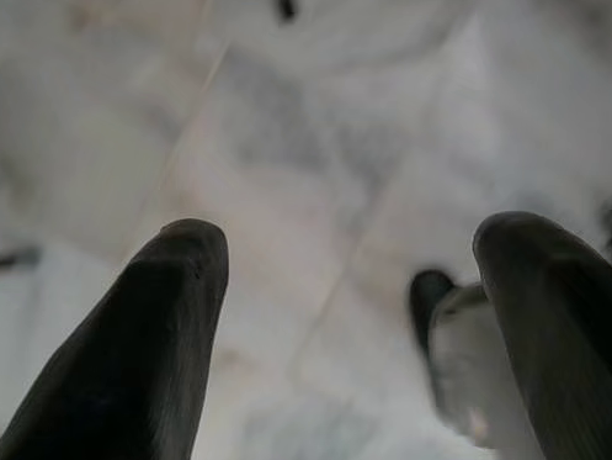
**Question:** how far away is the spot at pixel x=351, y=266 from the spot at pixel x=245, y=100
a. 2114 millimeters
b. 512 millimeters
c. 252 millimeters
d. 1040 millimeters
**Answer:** c

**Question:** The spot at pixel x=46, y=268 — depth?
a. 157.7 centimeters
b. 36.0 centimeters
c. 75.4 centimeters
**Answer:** c

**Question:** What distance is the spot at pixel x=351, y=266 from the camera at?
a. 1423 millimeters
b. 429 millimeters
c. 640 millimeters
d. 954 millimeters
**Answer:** c

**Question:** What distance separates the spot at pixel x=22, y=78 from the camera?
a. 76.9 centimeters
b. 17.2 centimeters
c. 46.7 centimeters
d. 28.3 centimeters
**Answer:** a

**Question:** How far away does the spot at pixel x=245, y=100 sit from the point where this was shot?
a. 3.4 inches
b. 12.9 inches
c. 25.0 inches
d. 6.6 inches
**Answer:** c

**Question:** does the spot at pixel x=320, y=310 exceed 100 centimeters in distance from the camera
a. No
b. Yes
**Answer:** a

